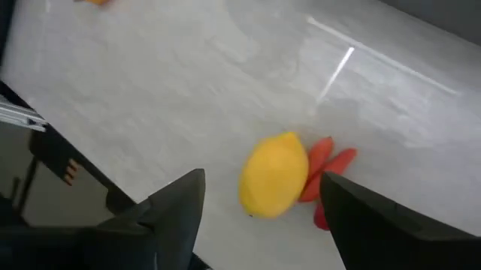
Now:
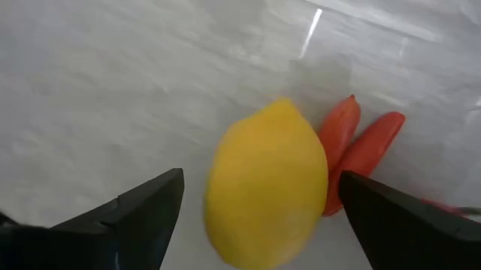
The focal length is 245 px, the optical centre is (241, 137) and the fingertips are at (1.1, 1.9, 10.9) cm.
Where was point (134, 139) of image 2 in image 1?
[196, 136]
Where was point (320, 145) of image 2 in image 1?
[307, 162]
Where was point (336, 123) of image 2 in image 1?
[317, 150]
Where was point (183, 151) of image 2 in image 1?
[227, 150]
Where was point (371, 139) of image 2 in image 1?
[337, 162]
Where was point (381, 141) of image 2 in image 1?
[342, 164]
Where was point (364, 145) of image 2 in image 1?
[333, 164]
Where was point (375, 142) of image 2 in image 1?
[338, 163]
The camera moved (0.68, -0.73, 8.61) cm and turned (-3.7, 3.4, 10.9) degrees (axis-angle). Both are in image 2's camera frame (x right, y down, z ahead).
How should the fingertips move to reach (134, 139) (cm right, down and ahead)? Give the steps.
Match in image 1: (196, 136)
Lens distortion: small
With the camera's turn undone = (196, 136) rotated by (3.7, -3.4, -10.9) degrees = (180, 130)
Parallax in x = 180 − 134 = 46 px
Pixels from centre = 180 − 241 = -61 px
Depth = (focal length × move right − pixels from centre × move ahead) / parallax = (245 × 0.68 − (-61) × 8.61) / 46 = (166.6 − (-525.21)) / 46 = 691.81 / 46 = 15.0 cm
Right of the camera = (x − centre x) × depth / focal length = (134 − 241) × 15.0 / 245 = -6.6 cm
Down from the camera = (y − centre y) × depth / focal length = (139 − 137) × 15.0 / 245 = 0.1 cm
Offset = (right, down, depth) − fingertips = (-6.6, 0.1, 15.0) − (1.1, 1.9, 10.9) = (-7.7, -1.8, 4.1) cm
Between the fingers? no
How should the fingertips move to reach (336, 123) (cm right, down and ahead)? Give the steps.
Match in image 1: (317, 150)
Lens distortion: small
With the camera's turn undone = (317, 150) rotated by (3.7, -3.4, -10.9) degrees = (301, 121)
Parallax in x = 301 − 336 = -35 px
Pixels from centre = 301 − 241 = 60 px
Depth = (focal length × move right − pixels from centre × move ahead) / parallax = (245 × 0.68 − 60 × 8.61) / (-35) = (166.6 − 516.6) / (-35) = -350 / (-35) = 10.0 cm
Right of the camera = (x − centre x) × depth / focal length = (336 − 241) × 10.0 / 245 = 3.9 cm
Down from the camera = (y − centre y) × depth / focal length = (123 − 137) × 10.0 / 245 = -0.6 cm
Offset = (right, down, depth) − fingertips = (3.9, -0.6, 10.0) − (1.1, 1.9, 10.9) = (2.8, -2.5, -0.9) cm
Between the fingers? no
